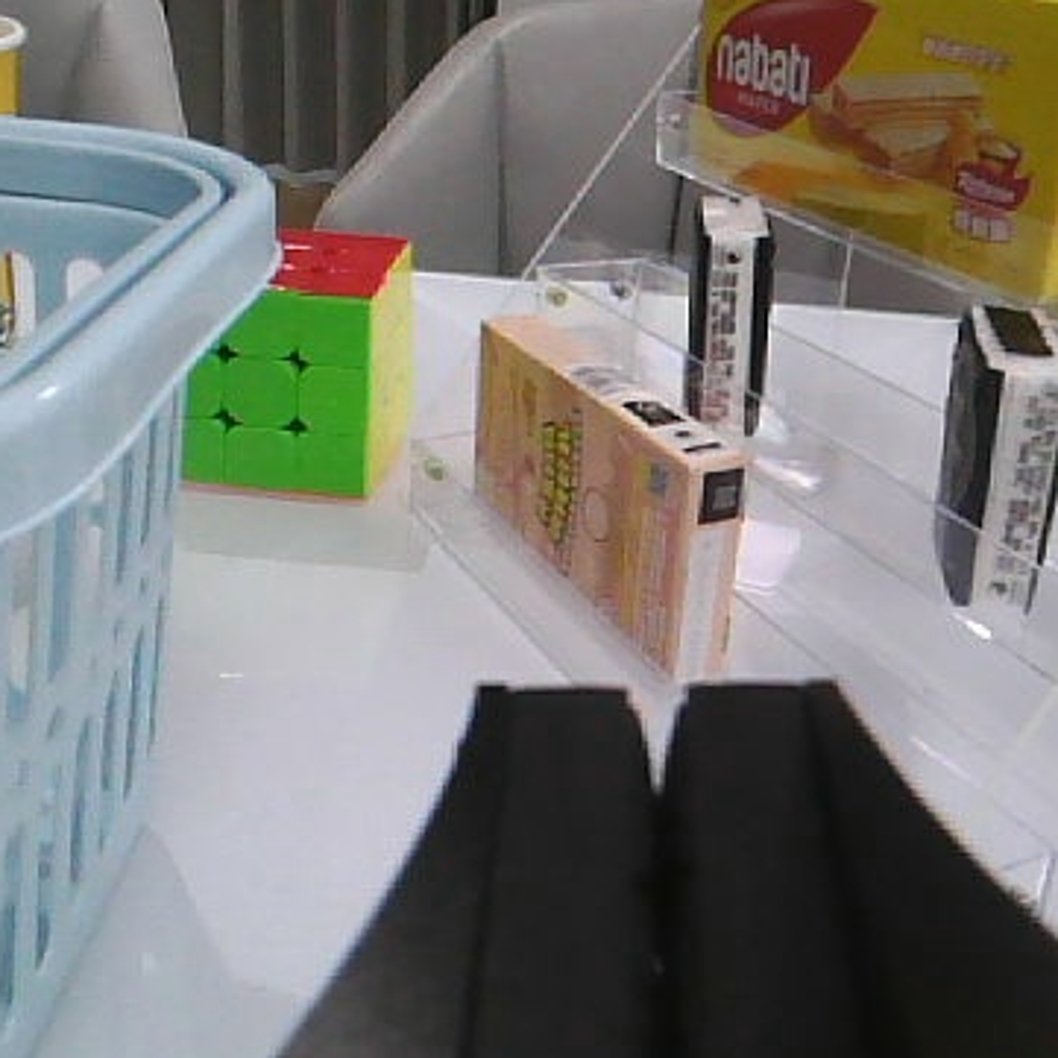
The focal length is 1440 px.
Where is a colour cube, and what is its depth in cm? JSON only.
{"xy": [303, 359], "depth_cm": 58.0}
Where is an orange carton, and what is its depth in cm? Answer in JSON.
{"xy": [599, 485], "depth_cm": 50.4}
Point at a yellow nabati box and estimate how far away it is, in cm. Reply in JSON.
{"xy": [918, 98], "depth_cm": 46.8}
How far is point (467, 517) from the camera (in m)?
0.59
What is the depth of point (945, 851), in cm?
9.0
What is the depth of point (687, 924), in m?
0.09
